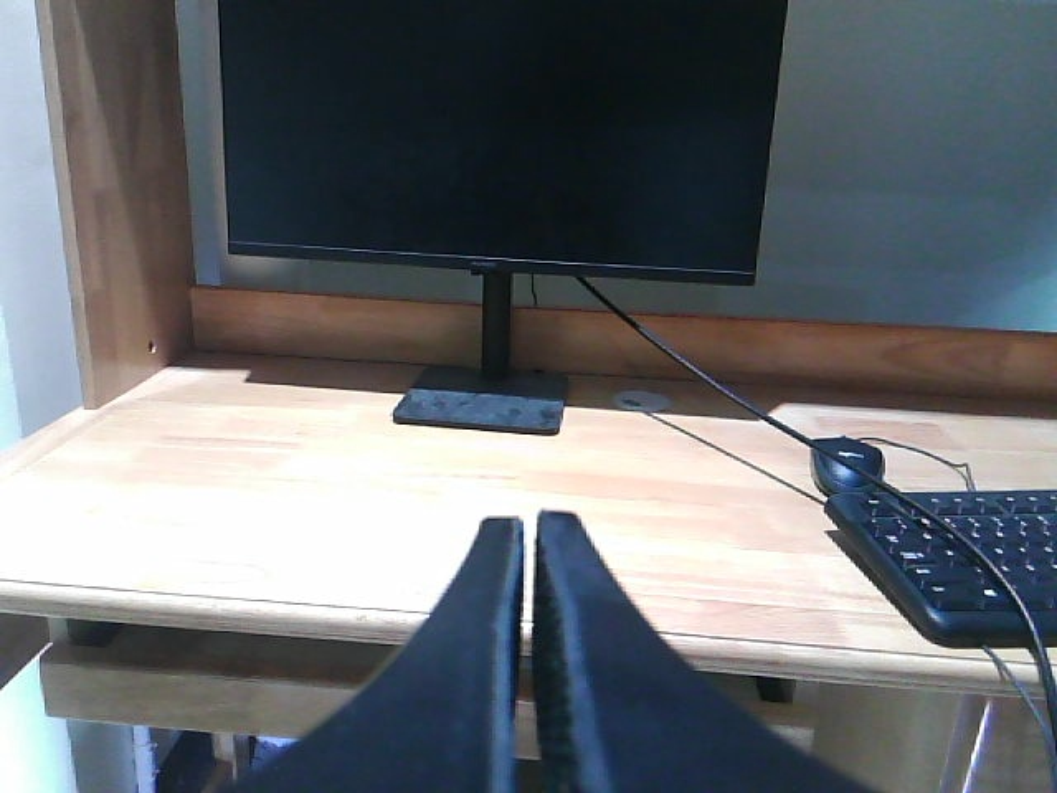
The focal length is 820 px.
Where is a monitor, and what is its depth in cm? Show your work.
Pixel: (497, 134)
Edge pixels: (228, 218), (760, 218)
Size in pixels = 760 - 228 = 532 px
Real size ≈ 53.1 cm
Depth = focal length * real size / size in pixels = 820 * 53.1 / 532 = 81.8 cm
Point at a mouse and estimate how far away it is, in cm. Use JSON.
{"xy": [846, 465], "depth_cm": 68.0}
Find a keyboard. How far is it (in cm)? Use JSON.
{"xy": [970, 567], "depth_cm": 55.7}
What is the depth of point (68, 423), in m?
0.79
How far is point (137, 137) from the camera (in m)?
0.86
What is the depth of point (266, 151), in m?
0.81
